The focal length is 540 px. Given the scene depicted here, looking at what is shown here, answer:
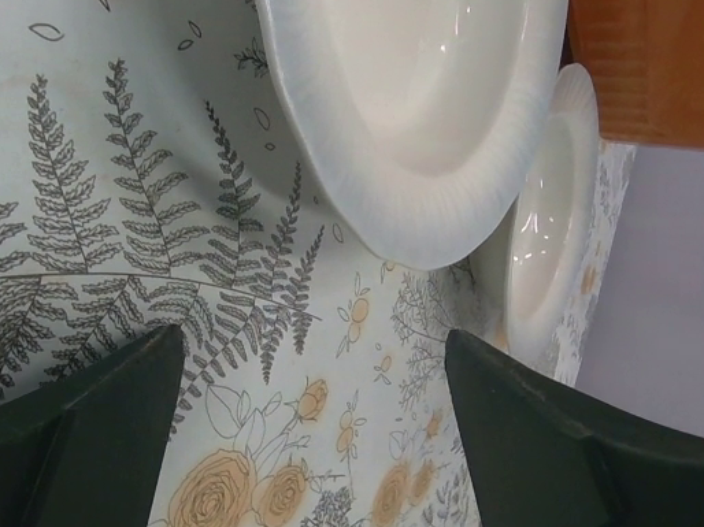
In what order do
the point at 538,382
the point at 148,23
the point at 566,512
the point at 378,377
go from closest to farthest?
the point at 566,512 → the point at 538,382 → the point at 148,23 → the point at 378,377

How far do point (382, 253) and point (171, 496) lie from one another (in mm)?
99

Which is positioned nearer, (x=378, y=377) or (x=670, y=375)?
(x=378, y=377)

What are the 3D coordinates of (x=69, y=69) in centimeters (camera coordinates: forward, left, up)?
(11.5, 6.2, 4.3)

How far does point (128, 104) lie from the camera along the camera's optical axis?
0.420 feet

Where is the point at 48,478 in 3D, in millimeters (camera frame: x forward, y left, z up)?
(74, 44, -31)

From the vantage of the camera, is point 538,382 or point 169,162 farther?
point 169,162

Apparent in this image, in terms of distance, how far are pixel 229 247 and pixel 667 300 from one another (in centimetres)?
74.2

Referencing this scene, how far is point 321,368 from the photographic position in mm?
218

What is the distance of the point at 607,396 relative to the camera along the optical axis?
74.1cm

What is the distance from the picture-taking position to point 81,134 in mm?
119

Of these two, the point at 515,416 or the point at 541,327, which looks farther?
the point at 541,327

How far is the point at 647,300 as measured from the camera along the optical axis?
2.472 feet

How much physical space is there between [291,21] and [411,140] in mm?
107

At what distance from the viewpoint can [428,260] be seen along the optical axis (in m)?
0.18

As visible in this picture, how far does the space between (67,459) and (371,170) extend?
0.11 m

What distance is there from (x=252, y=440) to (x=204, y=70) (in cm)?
12.4

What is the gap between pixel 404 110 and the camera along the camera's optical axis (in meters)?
0.22

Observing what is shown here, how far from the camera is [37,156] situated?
4.41 inches

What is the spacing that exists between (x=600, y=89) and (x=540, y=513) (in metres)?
0.38

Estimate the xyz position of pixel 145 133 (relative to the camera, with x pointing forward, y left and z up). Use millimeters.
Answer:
(133, 52, 33)

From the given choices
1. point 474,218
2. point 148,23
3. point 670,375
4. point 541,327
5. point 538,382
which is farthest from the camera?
point 670,375

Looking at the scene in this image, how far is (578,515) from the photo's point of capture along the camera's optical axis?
0.08 m
